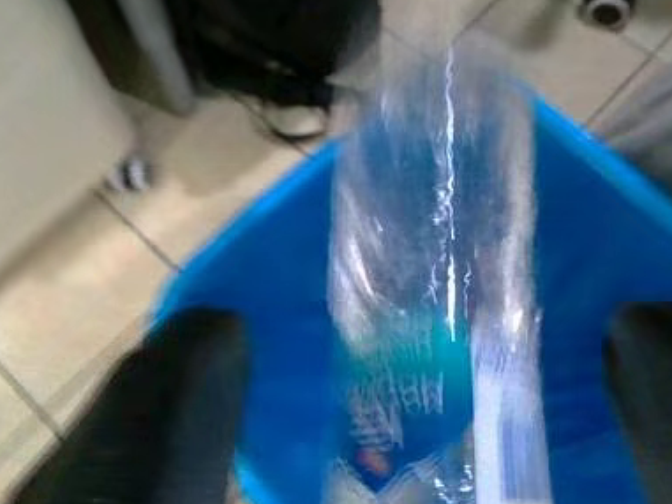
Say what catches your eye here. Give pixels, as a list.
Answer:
- clear plastic bottle [438,381]

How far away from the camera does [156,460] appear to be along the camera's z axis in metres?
0.07

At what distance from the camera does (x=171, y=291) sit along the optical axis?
0.43 m

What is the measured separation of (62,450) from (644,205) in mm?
367

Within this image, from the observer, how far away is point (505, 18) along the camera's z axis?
84.8 centimetres

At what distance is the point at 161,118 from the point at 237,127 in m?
0.10

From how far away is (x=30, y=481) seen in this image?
66 mm

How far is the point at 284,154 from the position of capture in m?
0.83

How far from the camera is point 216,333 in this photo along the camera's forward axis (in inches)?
3.64

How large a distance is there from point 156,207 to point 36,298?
16.7 centimetres

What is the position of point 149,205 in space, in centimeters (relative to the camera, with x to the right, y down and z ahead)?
(-21.0, -5.2, 82.5)

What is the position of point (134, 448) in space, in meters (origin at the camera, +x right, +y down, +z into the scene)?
(-0.019, 0.018, 0.067)

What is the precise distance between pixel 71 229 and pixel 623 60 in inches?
26.37

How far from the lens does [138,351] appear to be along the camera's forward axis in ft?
0.28

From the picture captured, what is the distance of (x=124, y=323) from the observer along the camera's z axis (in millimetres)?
798
